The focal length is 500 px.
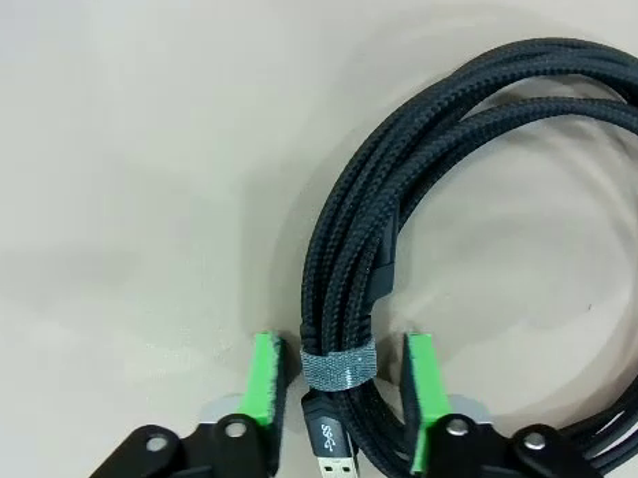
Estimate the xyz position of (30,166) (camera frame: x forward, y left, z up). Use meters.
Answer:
(0.142, 0.094, 0.024)

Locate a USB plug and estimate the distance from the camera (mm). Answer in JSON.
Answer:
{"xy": [337, 454], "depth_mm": 144}

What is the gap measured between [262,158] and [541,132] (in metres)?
0.084

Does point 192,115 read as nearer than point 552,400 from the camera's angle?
Yes

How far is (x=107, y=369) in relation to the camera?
16.0cm

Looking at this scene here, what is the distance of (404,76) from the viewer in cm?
13.4

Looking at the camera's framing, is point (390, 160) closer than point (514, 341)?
Yes

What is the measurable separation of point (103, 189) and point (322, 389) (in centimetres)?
9.0

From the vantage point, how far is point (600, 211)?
142 mm

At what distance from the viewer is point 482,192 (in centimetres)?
14.1

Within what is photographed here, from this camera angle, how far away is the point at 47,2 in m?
0.128

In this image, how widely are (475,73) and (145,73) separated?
93 mm

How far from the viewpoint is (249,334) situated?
0.155 metres

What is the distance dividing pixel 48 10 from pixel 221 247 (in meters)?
0.096

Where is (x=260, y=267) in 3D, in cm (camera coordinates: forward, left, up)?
(14.9, 1.8, -0.9)

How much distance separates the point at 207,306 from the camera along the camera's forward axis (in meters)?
0.152

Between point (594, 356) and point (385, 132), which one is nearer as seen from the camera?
point (385, 132)

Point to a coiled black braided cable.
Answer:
(527, 88)

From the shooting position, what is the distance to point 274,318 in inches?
6.02
